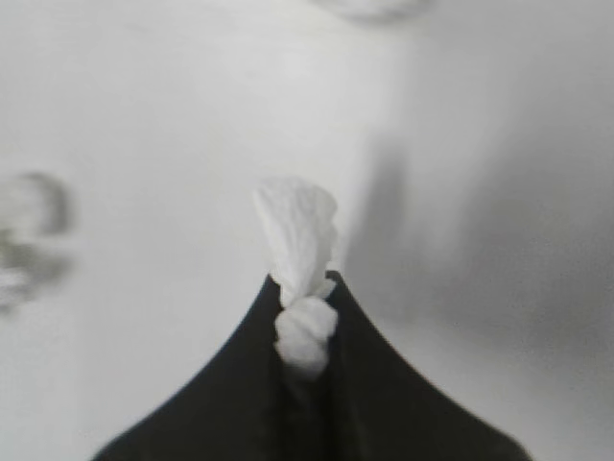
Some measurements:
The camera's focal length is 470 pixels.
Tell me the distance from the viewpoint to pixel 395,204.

15.5 cm.

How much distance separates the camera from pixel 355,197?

15.7 cm.

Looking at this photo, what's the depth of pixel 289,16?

13.9 cm.

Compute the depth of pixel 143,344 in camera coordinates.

19.8 cm.

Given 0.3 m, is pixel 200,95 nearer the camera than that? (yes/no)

Yes.

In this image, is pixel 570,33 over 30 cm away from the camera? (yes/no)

No.

